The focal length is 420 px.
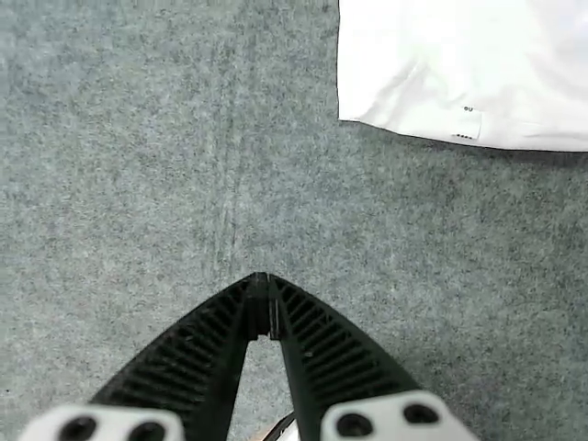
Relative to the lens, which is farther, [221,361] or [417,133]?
[417,133]

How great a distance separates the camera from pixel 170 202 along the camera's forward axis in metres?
0.244

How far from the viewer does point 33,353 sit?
26.2cm

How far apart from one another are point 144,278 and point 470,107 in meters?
0.206

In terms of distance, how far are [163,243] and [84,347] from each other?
8.4 cm

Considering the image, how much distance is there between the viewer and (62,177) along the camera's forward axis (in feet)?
0.818

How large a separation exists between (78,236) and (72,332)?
6.0 centimetres

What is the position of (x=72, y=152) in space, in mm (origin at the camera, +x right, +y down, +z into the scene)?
(-124, -37, 247)

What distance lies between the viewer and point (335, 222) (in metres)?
0.238

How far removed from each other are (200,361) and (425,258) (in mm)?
172

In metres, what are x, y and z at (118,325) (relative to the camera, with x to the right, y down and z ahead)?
(-0.100, 0.066, 0.256)

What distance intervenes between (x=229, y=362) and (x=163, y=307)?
166mm

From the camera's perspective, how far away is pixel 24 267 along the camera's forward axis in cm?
25.7

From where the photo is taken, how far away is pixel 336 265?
0.787 ft

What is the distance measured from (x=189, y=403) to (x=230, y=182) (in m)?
0.168

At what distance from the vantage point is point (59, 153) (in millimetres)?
248

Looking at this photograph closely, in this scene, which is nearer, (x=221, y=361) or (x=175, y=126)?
(x=221, y=361)

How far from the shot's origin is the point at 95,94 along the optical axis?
0.794 feet

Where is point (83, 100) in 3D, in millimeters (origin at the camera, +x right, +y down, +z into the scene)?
(-116, -67, 243)

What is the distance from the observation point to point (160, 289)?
0.251 metres
